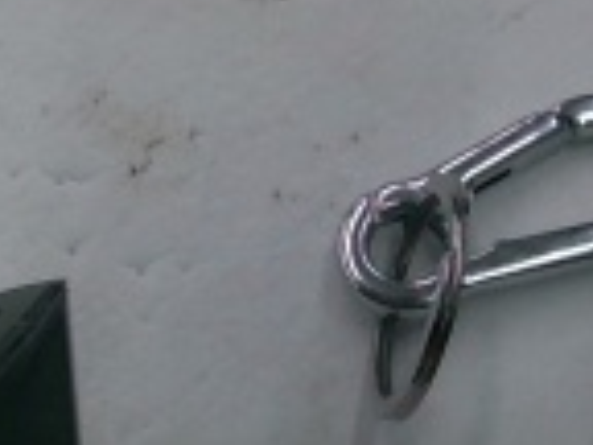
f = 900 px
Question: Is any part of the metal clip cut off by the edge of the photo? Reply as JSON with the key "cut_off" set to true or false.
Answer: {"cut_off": true}

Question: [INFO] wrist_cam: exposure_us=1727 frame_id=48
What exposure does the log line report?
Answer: 1727 microseconds

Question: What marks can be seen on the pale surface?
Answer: Small dark specks and brownish stains

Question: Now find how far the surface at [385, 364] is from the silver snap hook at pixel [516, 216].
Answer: Best guess: 28 mm.

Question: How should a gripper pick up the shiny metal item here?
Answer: Grip it firmly across its metal body, since smooth metal can slip and the loose ring can swing.

